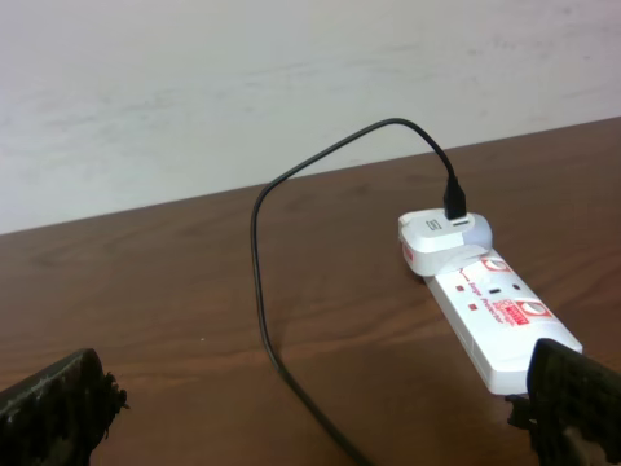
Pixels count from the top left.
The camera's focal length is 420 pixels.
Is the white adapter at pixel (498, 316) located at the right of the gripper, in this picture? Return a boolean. true
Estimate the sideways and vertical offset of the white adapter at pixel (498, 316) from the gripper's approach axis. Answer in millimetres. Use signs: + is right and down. (135, 107)
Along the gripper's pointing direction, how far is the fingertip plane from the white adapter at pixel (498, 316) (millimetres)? 174
